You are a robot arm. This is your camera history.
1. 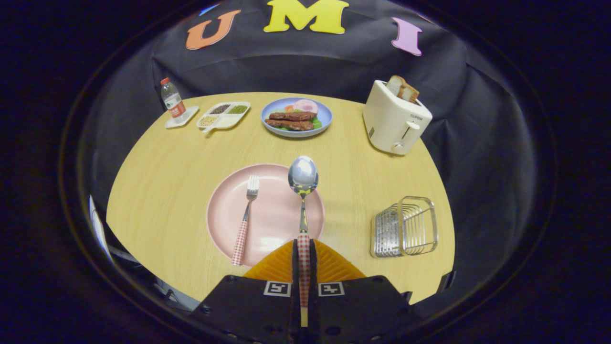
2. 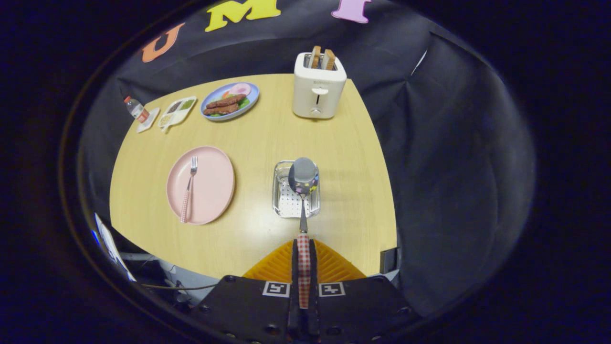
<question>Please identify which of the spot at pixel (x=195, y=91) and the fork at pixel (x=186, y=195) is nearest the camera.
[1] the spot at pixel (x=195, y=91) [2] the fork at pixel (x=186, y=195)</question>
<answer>[2] the fork at pixel (x=186, y=195)</answer>
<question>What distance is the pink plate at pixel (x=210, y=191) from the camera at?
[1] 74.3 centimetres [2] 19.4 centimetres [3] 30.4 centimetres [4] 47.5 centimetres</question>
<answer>[3] 30.4 centimetres</answer>
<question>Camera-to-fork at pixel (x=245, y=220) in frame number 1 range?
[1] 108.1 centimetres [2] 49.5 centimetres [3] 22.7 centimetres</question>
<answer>[3] 22.7 centimetres</answer>
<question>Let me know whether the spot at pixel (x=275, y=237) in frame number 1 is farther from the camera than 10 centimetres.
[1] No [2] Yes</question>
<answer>[2] Yes</answer>
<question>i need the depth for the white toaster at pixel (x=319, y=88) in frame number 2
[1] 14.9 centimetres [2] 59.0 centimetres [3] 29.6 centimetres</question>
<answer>[3] 29.6 centimetres</answer>
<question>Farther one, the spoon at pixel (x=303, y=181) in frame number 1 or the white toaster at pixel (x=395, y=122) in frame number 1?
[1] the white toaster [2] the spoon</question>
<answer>[1] the white toaster</answer>
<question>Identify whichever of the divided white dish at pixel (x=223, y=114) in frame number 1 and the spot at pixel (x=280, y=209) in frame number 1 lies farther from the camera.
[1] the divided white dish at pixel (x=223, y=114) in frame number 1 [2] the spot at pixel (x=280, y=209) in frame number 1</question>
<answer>[1] the divided white dish at pixel (x=223, y=114) in frame number 1</answer>
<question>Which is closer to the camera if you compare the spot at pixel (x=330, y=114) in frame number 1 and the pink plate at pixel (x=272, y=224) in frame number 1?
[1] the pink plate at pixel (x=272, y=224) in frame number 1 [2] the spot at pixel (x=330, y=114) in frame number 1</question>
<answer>[1] the pink plate at pixel (x=272, y=224) in frame number 1</answer>
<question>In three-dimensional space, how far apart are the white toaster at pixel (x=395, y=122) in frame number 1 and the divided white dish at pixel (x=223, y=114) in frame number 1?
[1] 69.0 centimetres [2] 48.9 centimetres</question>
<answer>[2] 48.9 centimetres</answer>
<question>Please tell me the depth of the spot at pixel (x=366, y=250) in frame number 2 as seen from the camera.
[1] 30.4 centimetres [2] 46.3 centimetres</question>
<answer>[1] 30.4 centimetres</answer>
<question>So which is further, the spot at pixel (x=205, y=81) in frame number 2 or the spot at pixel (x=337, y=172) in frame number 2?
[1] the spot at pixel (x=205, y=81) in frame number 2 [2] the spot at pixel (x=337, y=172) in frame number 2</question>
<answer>[1] the spot at pixel (x=205, y=81) in frame number 2</answer>
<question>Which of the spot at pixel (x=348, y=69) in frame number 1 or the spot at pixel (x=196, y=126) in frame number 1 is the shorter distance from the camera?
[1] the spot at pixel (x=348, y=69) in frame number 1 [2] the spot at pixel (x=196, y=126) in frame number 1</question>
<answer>[2] the spot at pixel (x=196, y=126) in frame number 1</answer>
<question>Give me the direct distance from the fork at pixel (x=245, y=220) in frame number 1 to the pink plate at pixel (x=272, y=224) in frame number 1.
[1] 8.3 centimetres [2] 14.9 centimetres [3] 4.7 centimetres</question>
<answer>[3] 4.7 centimetres</answer>
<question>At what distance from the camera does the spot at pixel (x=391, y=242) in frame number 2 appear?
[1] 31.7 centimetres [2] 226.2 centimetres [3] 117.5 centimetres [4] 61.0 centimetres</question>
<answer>[1] 31.7 centimetres</answer>
